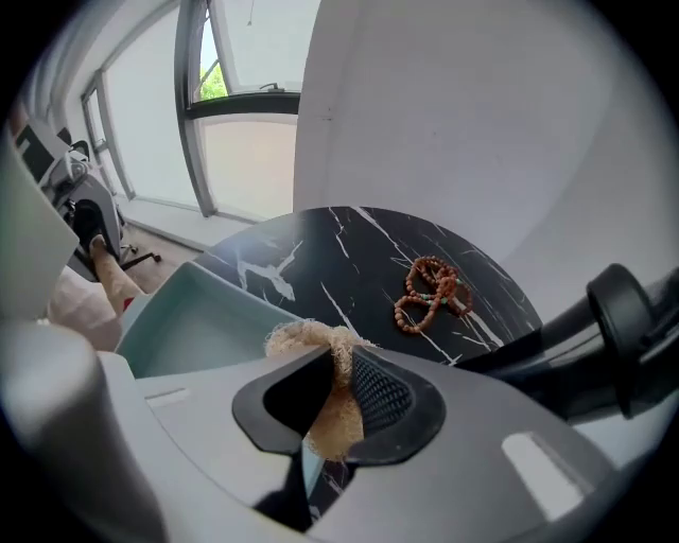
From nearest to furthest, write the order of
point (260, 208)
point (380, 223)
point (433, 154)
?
point (380, 223) → point (433, 154) → point (260, 208)

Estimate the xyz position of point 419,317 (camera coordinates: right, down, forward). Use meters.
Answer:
(0.101, 0.065, 0.188)

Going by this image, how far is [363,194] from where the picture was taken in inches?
21.57

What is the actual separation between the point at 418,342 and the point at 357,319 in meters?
0.08

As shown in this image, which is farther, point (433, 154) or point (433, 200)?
point (433, 200)

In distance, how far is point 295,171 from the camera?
0.51 meters

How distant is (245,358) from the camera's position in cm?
12.6

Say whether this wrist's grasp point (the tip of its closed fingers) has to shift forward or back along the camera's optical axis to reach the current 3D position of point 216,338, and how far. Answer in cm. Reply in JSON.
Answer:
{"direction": "forward", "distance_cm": 2.2}

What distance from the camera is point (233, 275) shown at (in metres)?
0.18

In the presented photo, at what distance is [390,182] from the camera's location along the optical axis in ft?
1.65

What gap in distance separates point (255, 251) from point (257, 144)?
906 mm

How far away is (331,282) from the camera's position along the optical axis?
0.654 feet

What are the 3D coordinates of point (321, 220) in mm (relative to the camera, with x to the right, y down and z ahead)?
(-33, -83, 277)

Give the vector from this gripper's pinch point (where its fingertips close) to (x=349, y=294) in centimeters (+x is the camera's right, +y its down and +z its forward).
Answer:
(1.8, -2.0, 8.7)

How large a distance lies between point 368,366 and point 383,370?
0.02 metres

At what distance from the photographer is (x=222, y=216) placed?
1.05 metres

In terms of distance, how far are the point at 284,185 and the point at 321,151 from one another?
0.51m

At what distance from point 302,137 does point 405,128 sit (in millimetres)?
318

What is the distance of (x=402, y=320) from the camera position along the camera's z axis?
6.85 inches

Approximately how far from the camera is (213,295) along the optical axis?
153mm

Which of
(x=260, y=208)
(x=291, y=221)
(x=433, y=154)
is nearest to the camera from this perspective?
(x=291, y=221)

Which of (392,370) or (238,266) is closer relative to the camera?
(392,370)

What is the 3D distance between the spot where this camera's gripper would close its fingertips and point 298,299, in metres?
0.08

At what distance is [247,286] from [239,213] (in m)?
1.18

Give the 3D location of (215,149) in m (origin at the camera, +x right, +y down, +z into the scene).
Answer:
(-0.791, -0.751, 0.730)

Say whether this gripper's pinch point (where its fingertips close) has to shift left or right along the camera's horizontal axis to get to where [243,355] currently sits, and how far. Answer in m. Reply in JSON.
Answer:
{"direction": "left", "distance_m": 0.084}

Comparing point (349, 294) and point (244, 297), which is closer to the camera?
point (244, 297)
